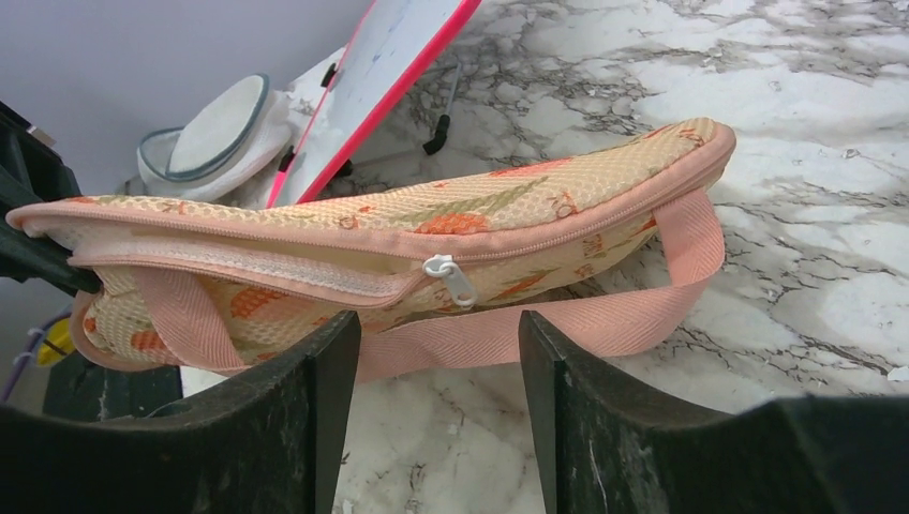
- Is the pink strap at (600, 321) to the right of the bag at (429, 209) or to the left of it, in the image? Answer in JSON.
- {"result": "right"}
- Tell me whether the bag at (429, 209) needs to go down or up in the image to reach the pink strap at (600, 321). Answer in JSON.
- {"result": "down"}
